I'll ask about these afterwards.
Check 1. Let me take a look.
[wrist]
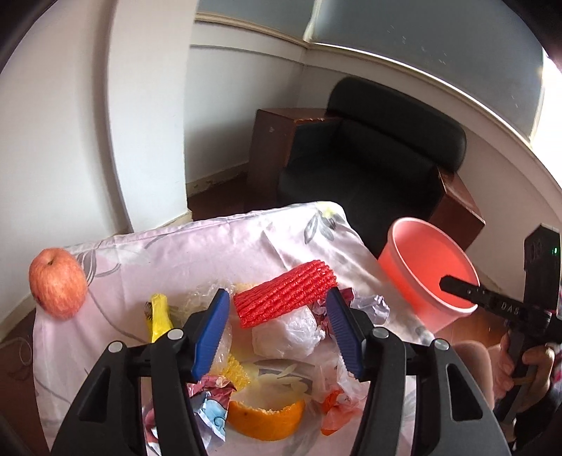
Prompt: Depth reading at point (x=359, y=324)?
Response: 0.079 m

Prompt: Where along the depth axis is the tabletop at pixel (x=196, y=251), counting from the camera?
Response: 0.266 m

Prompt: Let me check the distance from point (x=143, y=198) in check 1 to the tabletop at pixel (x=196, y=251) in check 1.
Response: 0.604 m

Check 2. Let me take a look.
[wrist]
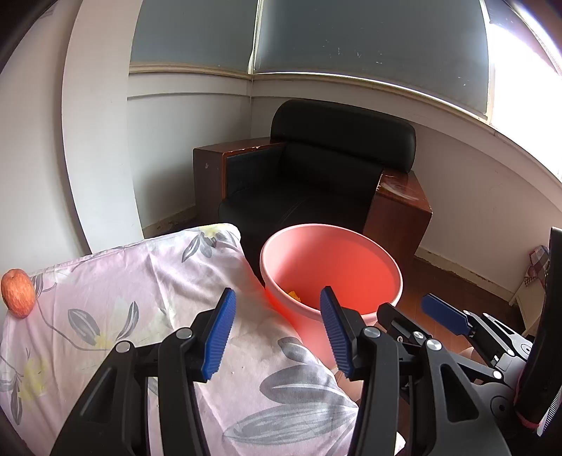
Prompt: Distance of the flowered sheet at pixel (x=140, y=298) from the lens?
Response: 0.258 m

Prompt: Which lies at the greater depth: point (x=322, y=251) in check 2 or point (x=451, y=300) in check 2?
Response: point (x=451, y=300) in check 2

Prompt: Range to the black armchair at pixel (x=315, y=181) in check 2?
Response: 1.056 m

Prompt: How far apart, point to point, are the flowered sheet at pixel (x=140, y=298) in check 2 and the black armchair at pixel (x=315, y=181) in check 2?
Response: 0.960 m

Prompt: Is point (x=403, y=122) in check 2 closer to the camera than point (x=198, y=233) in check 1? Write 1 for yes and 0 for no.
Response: 0

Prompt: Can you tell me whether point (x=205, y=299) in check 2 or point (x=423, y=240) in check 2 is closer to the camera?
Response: point (x=205, y=299) in check 2

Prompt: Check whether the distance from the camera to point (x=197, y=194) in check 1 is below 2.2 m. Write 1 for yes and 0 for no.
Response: 1

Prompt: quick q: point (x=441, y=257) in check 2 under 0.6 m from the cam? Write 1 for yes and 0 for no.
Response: 0

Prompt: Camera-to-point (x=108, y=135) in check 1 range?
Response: 0.473 m

